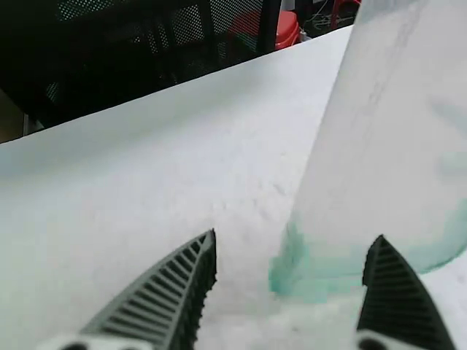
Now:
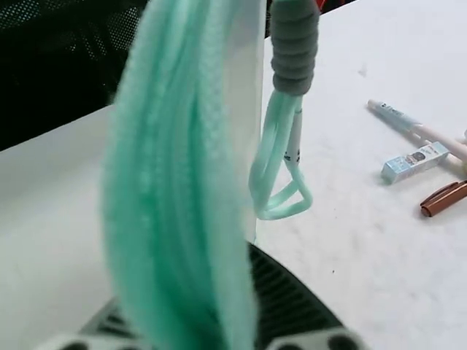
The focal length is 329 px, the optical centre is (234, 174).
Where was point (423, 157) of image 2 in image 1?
out of view
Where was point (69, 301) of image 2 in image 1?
[134, 240]
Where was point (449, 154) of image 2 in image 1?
out of view
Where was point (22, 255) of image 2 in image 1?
[95, 198]
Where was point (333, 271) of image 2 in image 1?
hidden
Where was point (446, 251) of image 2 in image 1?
out of view
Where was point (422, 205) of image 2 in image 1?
out of view
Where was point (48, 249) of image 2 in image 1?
[118, 196]
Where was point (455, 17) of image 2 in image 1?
out of view
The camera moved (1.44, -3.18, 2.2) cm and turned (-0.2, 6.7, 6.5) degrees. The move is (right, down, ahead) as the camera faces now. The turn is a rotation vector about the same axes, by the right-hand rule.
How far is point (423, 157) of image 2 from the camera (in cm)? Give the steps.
In image 1: out of view, so can't triangulate
Estimated depth ≈ 30.2 cm
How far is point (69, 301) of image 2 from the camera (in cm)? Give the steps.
In image 1: (134, 240)
Lens distortion: small
Without the rotation = (134, 240) rotated by (0.2, -6.7, -6.5) degrees = (99, 255)
Disparity in y = 255 - 301 = -46 px
Pixels from centre = 255 - 174 = 81 px
Depth = (focal length × move down - pixels from centre × move ahead) / disparity = (329 × (-3.18) - 81 × 2.2) / (-46) = (-1046.22 - 178.2) / (-46) = -1224.42 / (-46) = 26.6 cm
